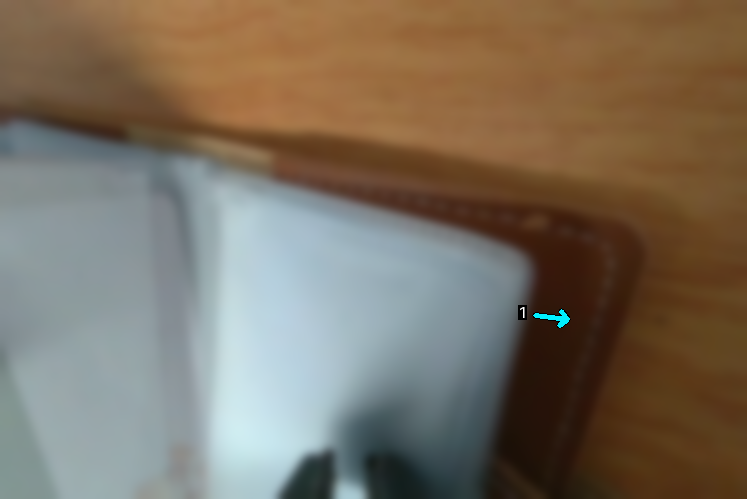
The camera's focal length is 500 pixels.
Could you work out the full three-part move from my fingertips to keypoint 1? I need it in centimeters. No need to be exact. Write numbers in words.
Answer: Three centimetres to the right / four centimetres up / one centimetre back.
